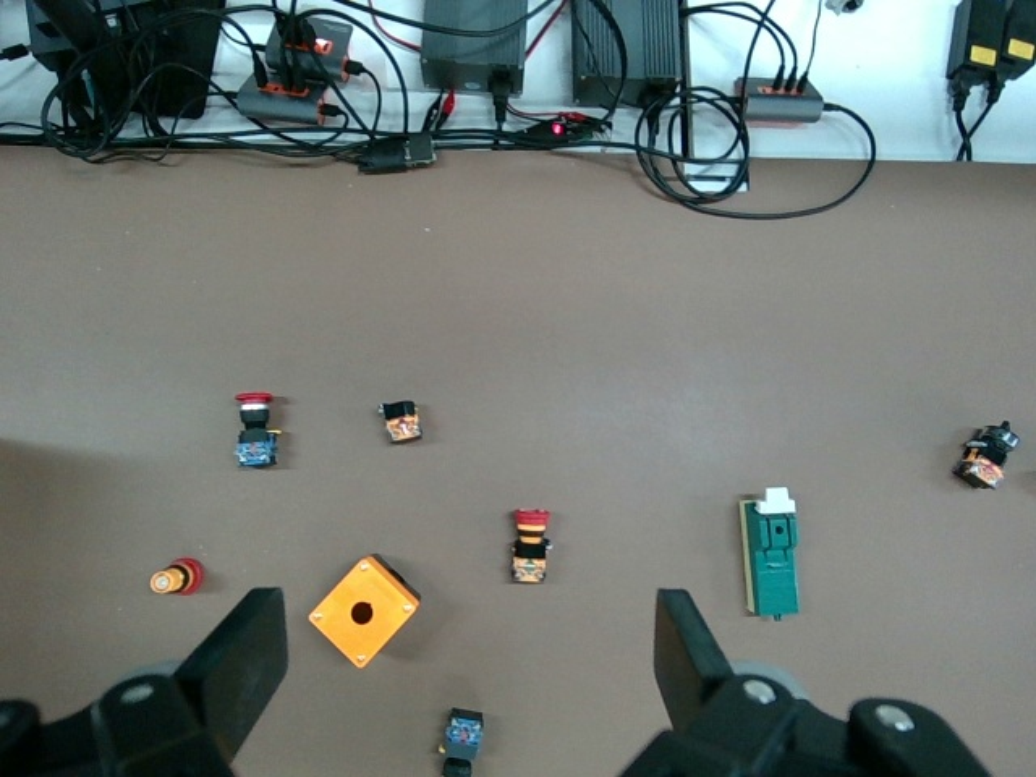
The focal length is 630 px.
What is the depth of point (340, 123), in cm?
74.5
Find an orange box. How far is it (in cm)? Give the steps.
Pixel: (373, 602)
Edge pixels: (334, 644), (398, 575)
Size in pixels = sqrt((398 - 334)**2 + (644 - 575)**2) = 94 px
Real size ~ 8.7 cm
Depth = focal length * real size / size in pixels = 630 * 8.7 / 94 = 58.3 cm
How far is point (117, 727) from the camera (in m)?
0.10
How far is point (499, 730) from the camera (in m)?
0.66
